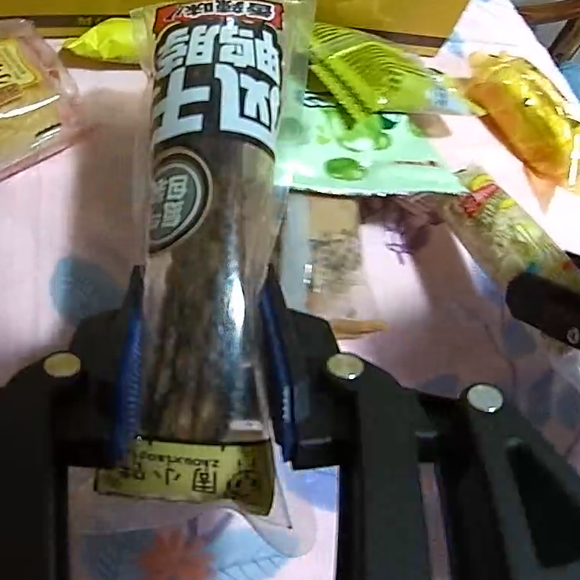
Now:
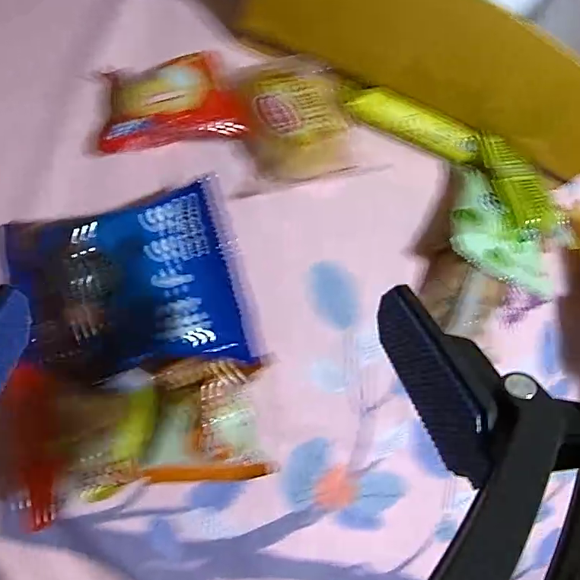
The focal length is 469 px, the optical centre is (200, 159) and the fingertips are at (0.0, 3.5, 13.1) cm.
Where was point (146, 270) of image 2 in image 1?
out of view
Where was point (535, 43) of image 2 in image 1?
out of view
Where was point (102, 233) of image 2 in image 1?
out of view
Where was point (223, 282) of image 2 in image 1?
out of view
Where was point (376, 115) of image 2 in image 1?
[108, 50]
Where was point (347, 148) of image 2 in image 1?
[62, 103]
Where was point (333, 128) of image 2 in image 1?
[19, 84]
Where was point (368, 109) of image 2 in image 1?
[95, 48]
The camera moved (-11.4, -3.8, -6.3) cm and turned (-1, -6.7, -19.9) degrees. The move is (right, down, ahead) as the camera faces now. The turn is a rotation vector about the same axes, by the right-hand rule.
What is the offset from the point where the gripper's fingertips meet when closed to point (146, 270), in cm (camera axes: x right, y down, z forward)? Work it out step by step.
Same point in image 1: out of view, so can't triangulate
Depth ≈ 19.5 cm
Right of the camera = (x − centre x) × depth / focal length = (146 − 200) × 19.5 / 469 = -2.2 cm
Down from the camera = (y − centre y) × depth / focal length = (270 − 159) × 19.5 / 469 = 4.6 cm
From the fingertips = (right, down, depth) − fingertips = (-2.2, 4.6, 19.5) − (0.0, 3.5, 13.1) = (-2.2, 1.1, 6.4) cm
Between the fingers? no
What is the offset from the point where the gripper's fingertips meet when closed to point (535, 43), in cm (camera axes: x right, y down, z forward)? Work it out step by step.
Same point in image 1: out of view, so can't triangulate
Depth ≈ 23.1 cm
Right of the camera ≈ 20.9 cm
Down from the camera ≈ -7.3 cm
From the fingertips = (right, down, depth) − fingertips = (20.9, -7.3, 23.1) − (0.0, 3.5, 13.1) = (20.9, -10.8, 10.0) cm
Between the fingers? no
